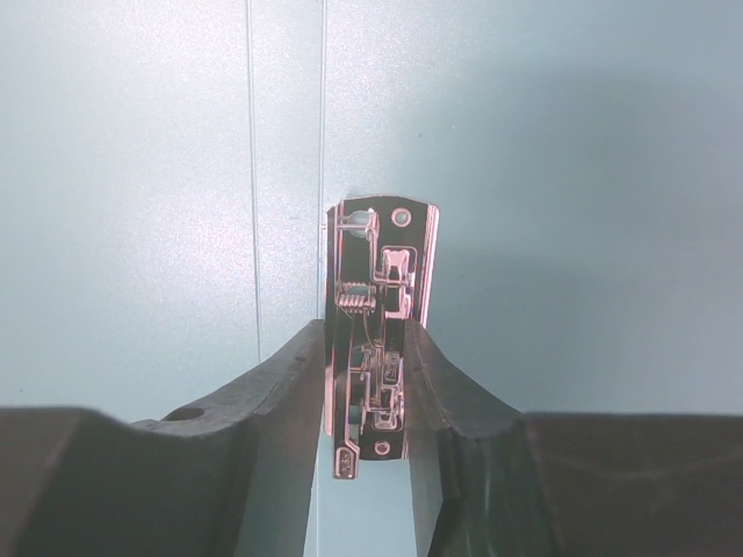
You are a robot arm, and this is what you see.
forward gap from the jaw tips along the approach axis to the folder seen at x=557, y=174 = 2.4 centimeters
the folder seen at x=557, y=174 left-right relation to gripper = right
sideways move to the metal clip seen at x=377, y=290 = right by 0.5 centimeters
